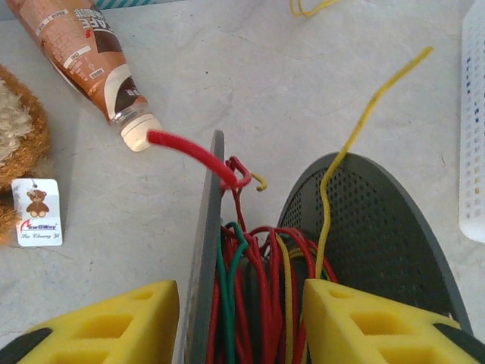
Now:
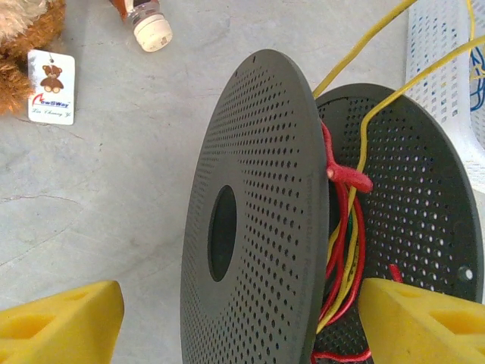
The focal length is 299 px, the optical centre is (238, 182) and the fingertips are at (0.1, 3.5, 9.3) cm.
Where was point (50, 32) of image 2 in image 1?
[30, 159]
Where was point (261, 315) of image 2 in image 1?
out of view
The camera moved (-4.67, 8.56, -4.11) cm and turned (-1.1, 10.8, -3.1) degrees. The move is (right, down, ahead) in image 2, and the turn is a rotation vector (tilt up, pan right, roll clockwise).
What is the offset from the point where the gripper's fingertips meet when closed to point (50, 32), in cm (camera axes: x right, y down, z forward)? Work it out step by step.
Same point in image 1: (30, 159)
Lens distortion: small
With the camera's turn undone = (30, 159) rotated by (1.1, -10.8, 3.1) degrees = (-66, 134)
Shift in x = -66 - 50 = -116 px
Pixels from centre = -66 - 238 = -304 px
Depth = (focal length * move right - pixels from centre * move ahead) / shift = (299 * (-4.67) - (-304) * (-4.11)) / (-116) = (-1396.33 - 1249.44) / (-116) = -2645.77 / (-116) = 22.8 cm
Right of the camera ≈ -14.5 cm
Down from the camera ≈ -11.7 cm
From the fingertips = (right, down, depth) - fingertips = (-14.5, -11.7, 22.8) - (0.1, 3.5, 9.3) = (-14.6, -15.2, 13.5) cm
Between the fingers? no
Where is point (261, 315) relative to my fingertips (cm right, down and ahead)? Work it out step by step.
Same point in image 1: out of view, so can't triangulate
Estimated depth ≈ 10.6 cm
Right of the camera = (x - centre x) * depth / focal length = (261 - 238) * 10.6 / 299 = 0.8 cm
Down from the camera = (y - centre y) * depth / focal length = (315 - 182) * 10.6 / 299 = 4.7 cm
From the fingertips = (right, down, depth) - fingertips = (0.8, 4.7, 10.6) - (0.1, 3.5, 9.3) = (0.7, 1.2, 1.3) cm
Between the fingers? maybe
